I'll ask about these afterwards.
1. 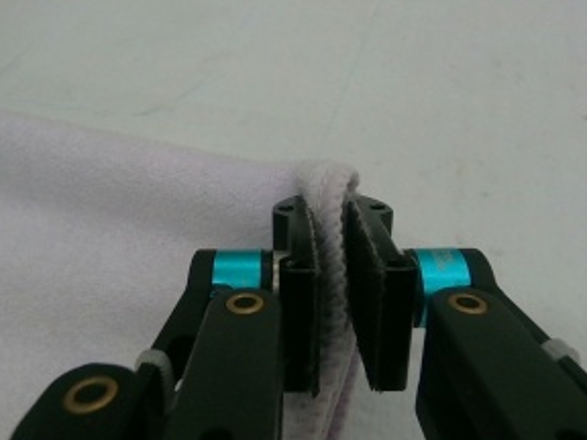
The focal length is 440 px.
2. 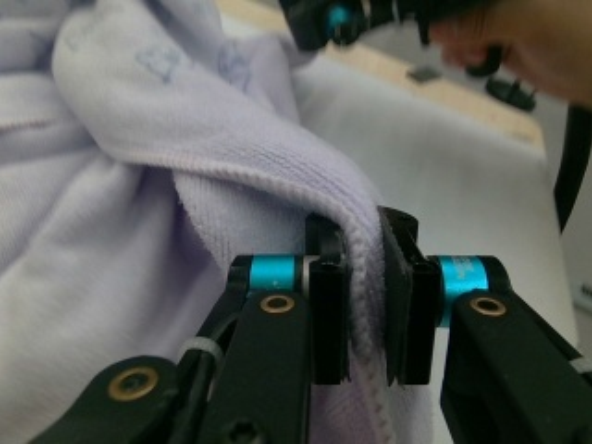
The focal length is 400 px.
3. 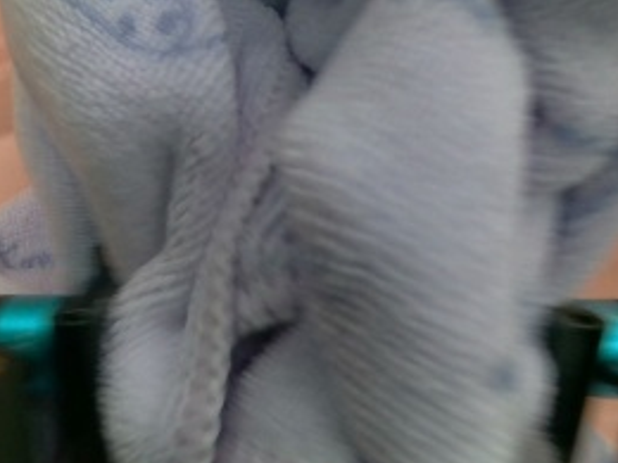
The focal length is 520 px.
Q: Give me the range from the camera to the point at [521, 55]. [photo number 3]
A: It's about 0.070 meters away.
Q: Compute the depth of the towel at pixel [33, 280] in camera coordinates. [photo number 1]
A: Somewhere near 0.159 meters.
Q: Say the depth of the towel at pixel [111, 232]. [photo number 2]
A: The camera is 0.167 meters from the towel at pixel [111, 232].
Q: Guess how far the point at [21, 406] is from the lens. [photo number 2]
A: About 0.111 meters from the camera.
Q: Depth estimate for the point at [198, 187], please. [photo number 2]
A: That's 0.124 meters.
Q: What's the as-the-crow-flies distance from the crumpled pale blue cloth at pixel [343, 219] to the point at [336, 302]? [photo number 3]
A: My estimate is 0.011 meters.
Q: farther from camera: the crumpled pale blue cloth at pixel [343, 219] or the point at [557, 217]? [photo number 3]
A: I think the point at [557, 217].
